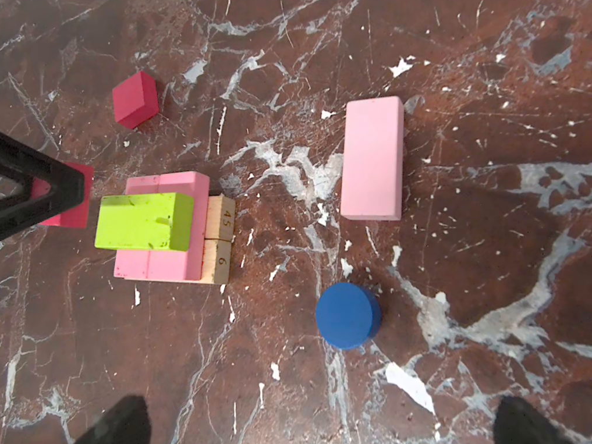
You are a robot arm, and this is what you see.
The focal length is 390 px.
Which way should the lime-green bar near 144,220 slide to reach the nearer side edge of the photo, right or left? left
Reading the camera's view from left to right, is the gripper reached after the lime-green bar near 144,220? yes
